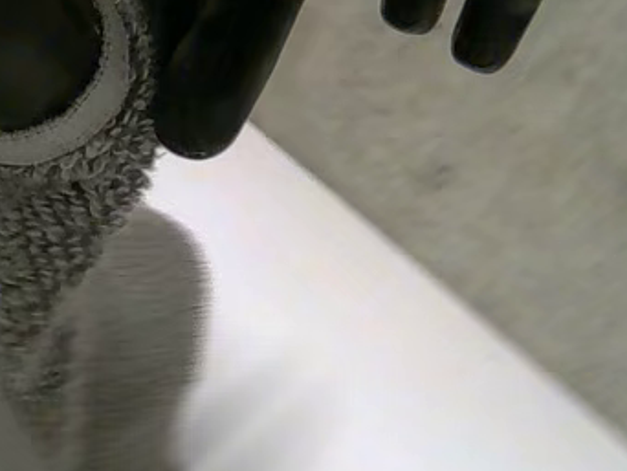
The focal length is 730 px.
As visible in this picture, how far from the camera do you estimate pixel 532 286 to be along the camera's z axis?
62.6 centimetres

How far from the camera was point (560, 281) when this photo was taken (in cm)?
61.7

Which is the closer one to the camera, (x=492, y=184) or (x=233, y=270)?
(x=233, y=270)

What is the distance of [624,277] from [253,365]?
31.9 centimetres

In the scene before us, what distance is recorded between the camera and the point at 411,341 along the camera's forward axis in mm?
555

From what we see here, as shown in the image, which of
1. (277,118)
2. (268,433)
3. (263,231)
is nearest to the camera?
(268,433)

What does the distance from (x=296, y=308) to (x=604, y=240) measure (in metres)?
0.257

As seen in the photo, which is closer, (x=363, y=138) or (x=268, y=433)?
(x=268, y=433)

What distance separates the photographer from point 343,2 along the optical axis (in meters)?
0.636

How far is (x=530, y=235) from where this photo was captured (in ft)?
2.027

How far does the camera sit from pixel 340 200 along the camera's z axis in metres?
0.665

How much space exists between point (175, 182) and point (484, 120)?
0.260 meters

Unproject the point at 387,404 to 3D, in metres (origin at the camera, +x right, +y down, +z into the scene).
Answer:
(0.047, 0.110, 0.487)

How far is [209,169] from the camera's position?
0.572m

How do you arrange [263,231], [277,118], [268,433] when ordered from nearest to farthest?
[268,433] < [263,231] < [277,118]

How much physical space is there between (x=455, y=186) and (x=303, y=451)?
298 mm

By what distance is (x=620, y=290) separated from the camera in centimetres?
60.1

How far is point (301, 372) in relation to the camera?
0.462 meters

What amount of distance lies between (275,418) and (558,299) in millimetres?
299

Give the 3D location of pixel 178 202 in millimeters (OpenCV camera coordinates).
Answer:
(-96, -24, 510)

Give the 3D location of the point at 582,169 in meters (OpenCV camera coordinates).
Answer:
(0.204, -0.051, 0.593)

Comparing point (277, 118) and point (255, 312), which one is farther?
point (277, 118)

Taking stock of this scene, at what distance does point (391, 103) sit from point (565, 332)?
0.236 meters
